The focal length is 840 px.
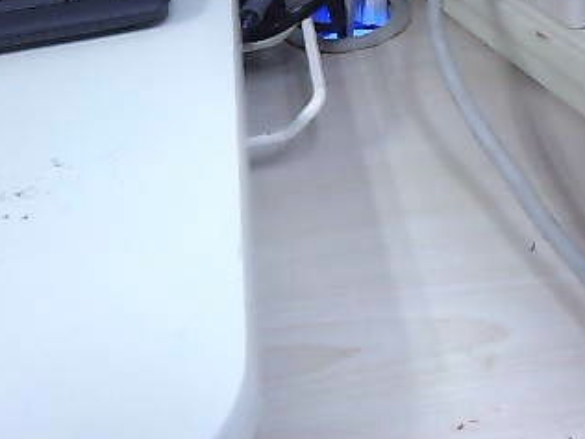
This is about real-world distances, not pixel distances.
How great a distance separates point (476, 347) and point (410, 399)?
1.20 inches

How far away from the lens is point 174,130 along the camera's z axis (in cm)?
30.6

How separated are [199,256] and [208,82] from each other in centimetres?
10.1

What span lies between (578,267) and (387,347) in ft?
0.243

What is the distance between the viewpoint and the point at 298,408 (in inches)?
10.92

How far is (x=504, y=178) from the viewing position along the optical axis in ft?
1.147

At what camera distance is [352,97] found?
414 millimetres

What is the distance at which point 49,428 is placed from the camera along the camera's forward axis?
0.701 feet

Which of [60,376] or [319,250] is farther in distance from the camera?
[319,250]

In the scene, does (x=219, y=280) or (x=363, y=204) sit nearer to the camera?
(x=219, y=280)

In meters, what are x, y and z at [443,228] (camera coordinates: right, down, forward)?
(0.060, 0.004, 0.331)

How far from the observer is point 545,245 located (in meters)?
0.317

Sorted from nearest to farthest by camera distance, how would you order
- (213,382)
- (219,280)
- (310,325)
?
(213,382) → (219,280) → (310,325)

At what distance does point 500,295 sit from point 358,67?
0.176 meters

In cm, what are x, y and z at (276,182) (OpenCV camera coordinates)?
(-0.7, -1.6, 36.9)

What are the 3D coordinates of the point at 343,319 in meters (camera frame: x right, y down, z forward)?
(0.018, 0.035, 0.303)

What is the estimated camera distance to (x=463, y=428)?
0.863ft

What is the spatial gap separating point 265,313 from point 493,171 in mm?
118

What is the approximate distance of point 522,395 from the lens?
0.269m

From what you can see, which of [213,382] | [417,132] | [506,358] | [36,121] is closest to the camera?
[213,382]

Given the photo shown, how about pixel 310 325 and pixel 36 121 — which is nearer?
pixel 310 325

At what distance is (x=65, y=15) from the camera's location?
359 mm

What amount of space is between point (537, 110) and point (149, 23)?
0.596ft
